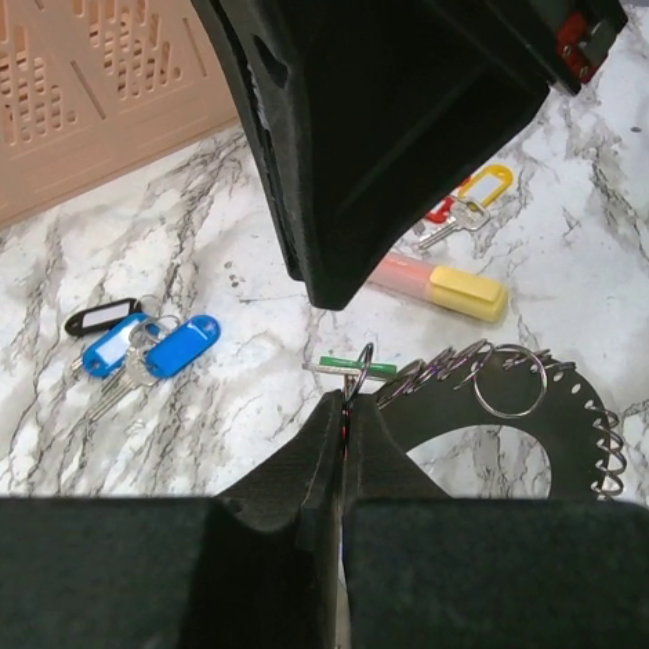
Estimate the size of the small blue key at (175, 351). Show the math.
Real span ~ 4.9 cm
Edges: (150, 373), (215, 319)
Apparent span = sqrt((215 - 150)**2 + (373 - 319)**2) = 85 px
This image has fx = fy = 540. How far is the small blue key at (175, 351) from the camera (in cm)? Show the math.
Distance from the camera = focal length * real span / apparent span = 540 * 4.9 / 85 = 31.1 cm
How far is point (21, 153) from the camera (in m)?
0.373
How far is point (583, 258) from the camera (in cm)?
33.6
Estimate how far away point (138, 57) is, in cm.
37.2
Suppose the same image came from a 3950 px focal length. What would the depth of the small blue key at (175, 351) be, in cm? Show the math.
Distance from the camera = focal length * real span / apparent span = 3950 * 4.9 / 85 = 227.7 cm
